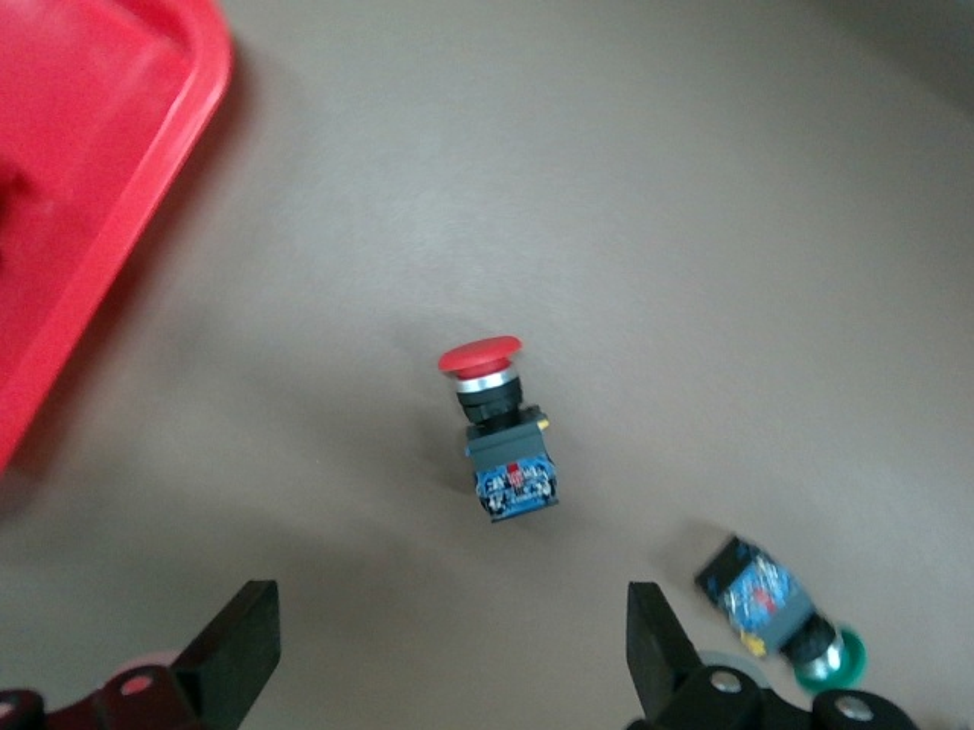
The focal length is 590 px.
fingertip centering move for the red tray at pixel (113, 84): Left: 15.6 cm; up: 18.0 cm
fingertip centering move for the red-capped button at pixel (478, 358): Right: 0.5 cm; up: 6.0 cm
